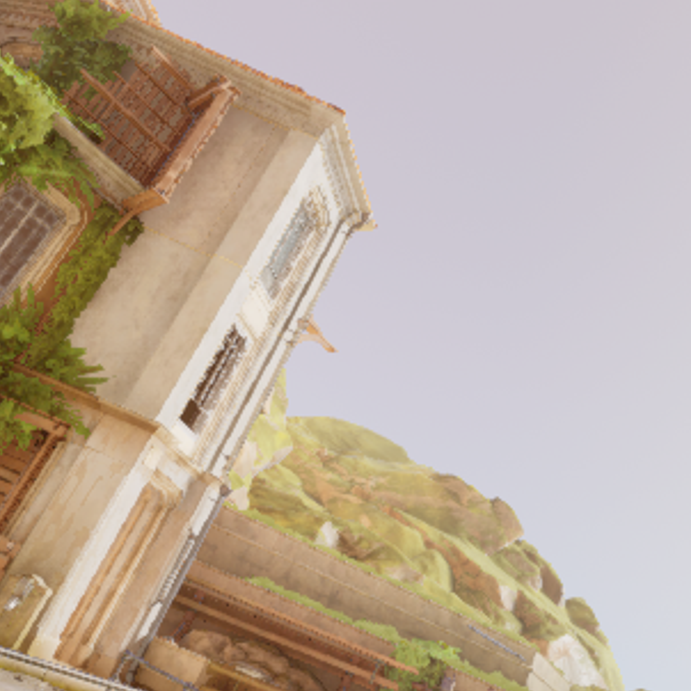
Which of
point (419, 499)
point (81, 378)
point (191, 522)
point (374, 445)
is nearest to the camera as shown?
point (81, 378)

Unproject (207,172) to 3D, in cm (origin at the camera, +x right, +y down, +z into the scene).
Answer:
(-297, -377, 1732)

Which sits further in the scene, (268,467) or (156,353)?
(268,467)

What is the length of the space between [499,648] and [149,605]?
9837mm

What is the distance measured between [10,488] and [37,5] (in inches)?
462

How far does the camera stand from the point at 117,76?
1659 cm

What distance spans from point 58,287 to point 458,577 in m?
19.0

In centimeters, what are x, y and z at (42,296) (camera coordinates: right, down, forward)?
(-584, -87, 1542)

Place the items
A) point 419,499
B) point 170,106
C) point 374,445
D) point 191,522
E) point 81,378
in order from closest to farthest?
point 81,378, point 191,522, point 170,106, point 419,499, point 374,445

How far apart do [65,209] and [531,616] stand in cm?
2219

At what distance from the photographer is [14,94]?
14849 millimetres

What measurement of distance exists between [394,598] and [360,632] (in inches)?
80.1

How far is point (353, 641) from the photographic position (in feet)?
57.7

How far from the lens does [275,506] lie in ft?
80.7

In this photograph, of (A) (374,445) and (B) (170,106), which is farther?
(A) (374,445)

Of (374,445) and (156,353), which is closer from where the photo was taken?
(156,353)

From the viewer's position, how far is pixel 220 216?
55.4 ft

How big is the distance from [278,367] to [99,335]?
14.3ft

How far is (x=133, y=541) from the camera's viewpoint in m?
15.9

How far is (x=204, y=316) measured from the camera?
1565 centimetres

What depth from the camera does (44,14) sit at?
19066 millimetres

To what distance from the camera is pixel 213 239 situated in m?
16.6

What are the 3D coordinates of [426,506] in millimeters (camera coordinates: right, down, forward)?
(3748, 7305, 31949)
